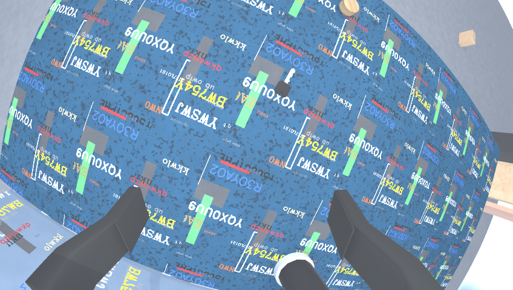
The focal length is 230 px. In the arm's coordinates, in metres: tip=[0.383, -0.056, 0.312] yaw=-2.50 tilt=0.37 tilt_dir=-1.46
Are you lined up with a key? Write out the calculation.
Key: pixel (284, 85)
Going straight down, the gripper lands at: (216, 147)
Offset right in the image ~ 0.122 m
Offset up in the image ~ 0.113 m
Image right, in the arm's axes = (cos(yaw), sin(yaw)) = (cos(-2.50), sin(-2.50)) = (-0.801, -0.598)
Image up, in the arm's axes = (-sin(yaw), cos(yaw)) = (0.598, -0.801)
Move = offset right * image right + offset up * image up = 0.122 * (-0.801, -0.598) + 0.113 * (0.598, -0.801) = (-0.030, -0.163) m
New position = tip + move = (0.383, -0.056) + (-0.030, -0.163) = (0.353, -0.219) m
Length of the move = sqrt((-0.030)**2 + (-0.163)**2) = 0.166 m
Lined up (within 0.02 m)? 0.166 >= 0.02, so no
